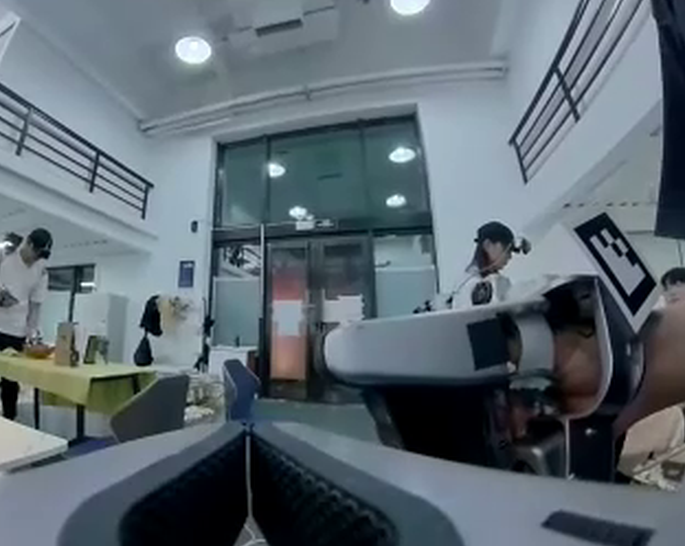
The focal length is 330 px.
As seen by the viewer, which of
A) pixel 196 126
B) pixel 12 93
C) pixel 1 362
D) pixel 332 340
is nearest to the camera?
pixel 332 340

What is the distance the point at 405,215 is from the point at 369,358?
16.324ft

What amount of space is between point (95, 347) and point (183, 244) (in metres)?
3.420

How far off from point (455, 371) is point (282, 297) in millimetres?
4834

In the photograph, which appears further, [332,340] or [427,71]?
[427,71]

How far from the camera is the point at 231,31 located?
4013 millimetres

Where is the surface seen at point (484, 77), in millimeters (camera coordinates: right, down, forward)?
(2318, -2941, 4768)

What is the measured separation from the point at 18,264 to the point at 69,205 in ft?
6.075

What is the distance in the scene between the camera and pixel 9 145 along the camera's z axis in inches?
93.82

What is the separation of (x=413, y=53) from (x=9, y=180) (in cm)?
572.3

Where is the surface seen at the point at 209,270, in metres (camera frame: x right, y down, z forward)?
(-2.055, -0.030, 4.894)

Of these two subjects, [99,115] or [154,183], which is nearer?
[99,115]

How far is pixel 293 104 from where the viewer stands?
16.323 feet

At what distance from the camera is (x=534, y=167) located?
13.940 ft

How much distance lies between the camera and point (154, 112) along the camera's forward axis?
485.3cm

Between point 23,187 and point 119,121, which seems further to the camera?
point 119,121

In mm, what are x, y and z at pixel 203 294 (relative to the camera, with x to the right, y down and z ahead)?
(-2067, 344, 4665)

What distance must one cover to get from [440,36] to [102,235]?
5749 millimetres

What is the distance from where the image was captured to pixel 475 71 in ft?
15.254

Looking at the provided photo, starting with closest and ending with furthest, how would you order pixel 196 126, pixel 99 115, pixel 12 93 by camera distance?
pixel 12 93, pixel 99 115, pixel 196 126

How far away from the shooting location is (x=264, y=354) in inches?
185.23

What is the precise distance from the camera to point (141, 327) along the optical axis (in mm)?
4351

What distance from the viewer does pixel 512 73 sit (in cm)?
440.1
